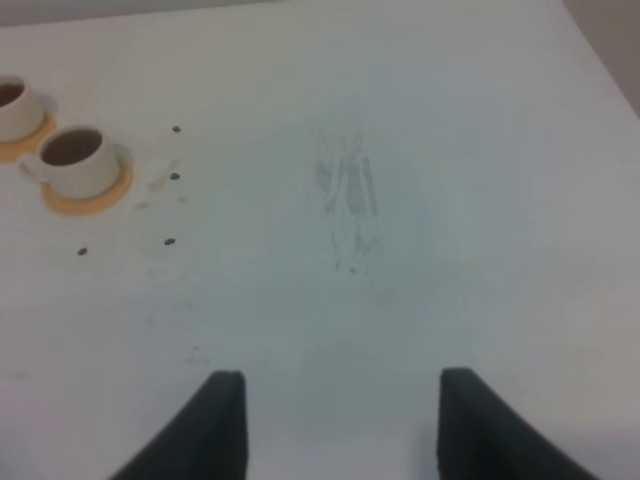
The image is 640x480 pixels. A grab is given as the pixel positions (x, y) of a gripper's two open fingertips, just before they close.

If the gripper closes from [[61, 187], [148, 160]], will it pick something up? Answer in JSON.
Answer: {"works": false, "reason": "finger_hits_object"}

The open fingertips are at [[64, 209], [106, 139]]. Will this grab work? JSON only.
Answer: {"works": true}

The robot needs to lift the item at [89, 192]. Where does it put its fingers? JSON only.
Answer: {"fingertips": [[20, 185], [130, 157]]}

